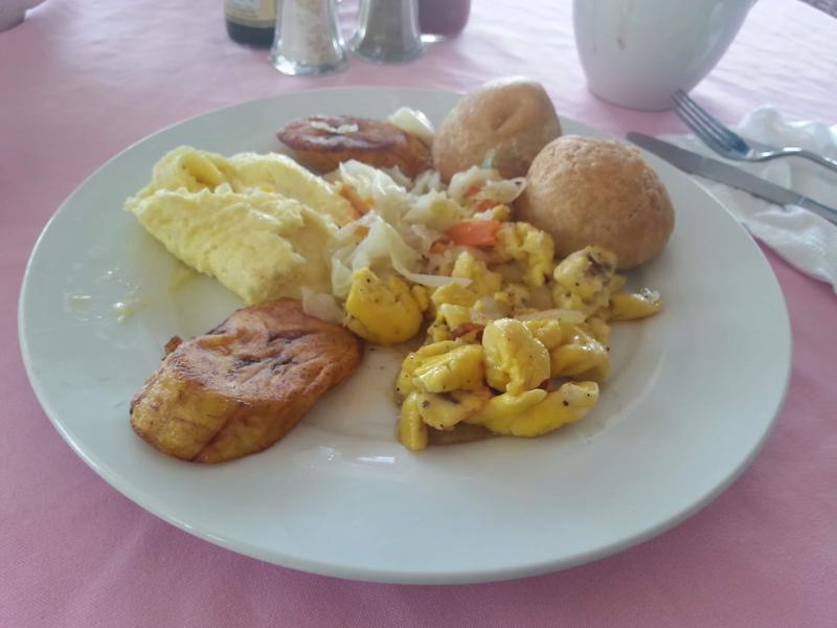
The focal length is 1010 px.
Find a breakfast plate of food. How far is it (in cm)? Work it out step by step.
Position in the image: (406, 335)
Edge pixels: (24, 309), (788, 361)
Span in pixels = √((788 − 24)² + (361 − 309)²) = 766 px
True span ≈ 27.2 cm
Depth = focal length × true span ÷ span in pixels = 1010 × 27.2 ÷ 766 = 35.9 cm
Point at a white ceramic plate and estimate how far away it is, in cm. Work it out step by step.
Position in the image: (349, 434)
Edge pixels: (25, 351), (763, 434)
Span in pixels = √((763 − 25)² + (434 − 351)²) = 743 px
True span ≈ 24.0 cm
Depth = focal length × true span ÷ span in pixels = 1010 × 24.0 ÷ 743 = 32.6 cm
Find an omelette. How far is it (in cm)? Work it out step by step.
Position in the image: (245, 220)
Edge pixels: (140, 191), (329, 247)
Span in pixels = √((329 − 140)² + (247 − 191)²) = 197 px
True span ≈ 7.7 cm
Depth = focal length × true span ÷ span in pixels = 1010 × 7.7 ÷ 197 = 39.5 cm
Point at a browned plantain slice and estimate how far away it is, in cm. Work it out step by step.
Position in the image: (242, 383)
Edge pixels: (139, 433), (351, 333)
Span in pixels = √((351 − 139)² + (433 − 333)²) = 234 px
True span ≈ 7.5 cm
Depth = focal length × true span ÷ span in pixels = 1010 × 7.5 ÷ 234 = 32.4 cm
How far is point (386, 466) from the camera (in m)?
0.318
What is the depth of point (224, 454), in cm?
30.8
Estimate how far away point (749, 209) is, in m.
0.459
